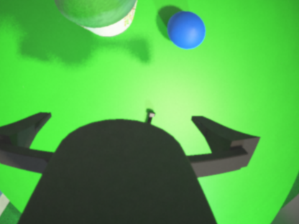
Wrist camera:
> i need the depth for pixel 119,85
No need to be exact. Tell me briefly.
19 centimeters or so.
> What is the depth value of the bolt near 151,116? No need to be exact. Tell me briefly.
About 20 centimeters.
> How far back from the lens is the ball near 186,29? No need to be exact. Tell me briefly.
It's about 14 centimeters away.
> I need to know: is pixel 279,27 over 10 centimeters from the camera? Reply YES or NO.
YES
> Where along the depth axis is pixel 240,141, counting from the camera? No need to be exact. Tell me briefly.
The depth is 8 centimeters.
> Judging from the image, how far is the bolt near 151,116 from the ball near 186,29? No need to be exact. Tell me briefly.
That's roughly 11 centimeters.
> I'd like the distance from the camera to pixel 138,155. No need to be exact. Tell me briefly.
It's about 4 centimeters away.
